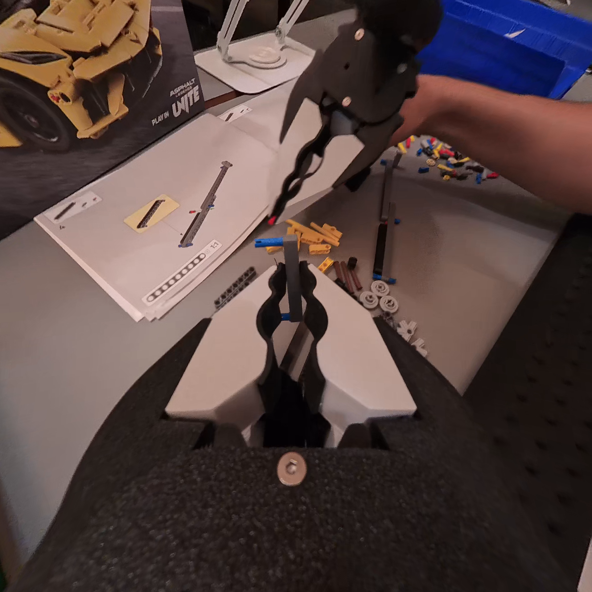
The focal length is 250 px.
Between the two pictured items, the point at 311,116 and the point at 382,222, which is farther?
the point at 382,222

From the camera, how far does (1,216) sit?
9.57 inches

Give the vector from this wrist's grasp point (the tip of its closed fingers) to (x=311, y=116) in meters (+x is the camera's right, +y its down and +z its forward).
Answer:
(0.013, -0.138, 0.057)

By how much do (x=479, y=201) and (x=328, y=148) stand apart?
253 millimetres

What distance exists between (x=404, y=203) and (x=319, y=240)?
138 millimetres

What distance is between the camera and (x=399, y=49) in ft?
0.59

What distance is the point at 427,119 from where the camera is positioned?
24.7 cm

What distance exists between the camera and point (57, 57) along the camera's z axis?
22.6 centimetres

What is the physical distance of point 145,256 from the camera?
257mm

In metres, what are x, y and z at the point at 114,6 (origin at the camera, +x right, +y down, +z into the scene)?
(-0.177, -0.283, 0.243)

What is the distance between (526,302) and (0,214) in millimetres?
533

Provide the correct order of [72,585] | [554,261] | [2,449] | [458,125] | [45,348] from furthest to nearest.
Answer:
[554,261], [458,125], [45,348], [2,449], [72,585]

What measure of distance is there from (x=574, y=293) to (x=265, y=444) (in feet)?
1.09

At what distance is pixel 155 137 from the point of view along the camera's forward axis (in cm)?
33.8

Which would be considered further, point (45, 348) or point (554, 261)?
point (554, 261)

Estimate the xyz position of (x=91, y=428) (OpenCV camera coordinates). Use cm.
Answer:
(-15.3, 9.9, 18.6)

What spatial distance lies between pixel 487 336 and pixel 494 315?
1.13 inches

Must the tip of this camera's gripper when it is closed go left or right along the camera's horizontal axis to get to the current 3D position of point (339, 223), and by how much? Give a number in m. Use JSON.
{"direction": "right", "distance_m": 0.053}

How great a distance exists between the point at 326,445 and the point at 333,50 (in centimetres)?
30.2

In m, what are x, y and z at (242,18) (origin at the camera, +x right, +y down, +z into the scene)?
(-0.484, -2.524, 2.263)

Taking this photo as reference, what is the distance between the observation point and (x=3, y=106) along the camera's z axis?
0.21 metres

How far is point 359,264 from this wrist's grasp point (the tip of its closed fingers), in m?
0.14

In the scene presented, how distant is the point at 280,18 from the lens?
1877mm

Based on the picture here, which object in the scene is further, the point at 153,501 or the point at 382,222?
the point at 382,222

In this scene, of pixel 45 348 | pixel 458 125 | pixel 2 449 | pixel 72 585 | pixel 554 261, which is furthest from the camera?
pixel 554 261

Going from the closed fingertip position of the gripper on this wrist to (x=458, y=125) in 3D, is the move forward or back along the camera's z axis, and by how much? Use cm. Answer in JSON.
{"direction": "forward", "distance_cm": 10.1}

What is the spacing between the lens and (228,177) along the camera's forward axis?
1.016 feet
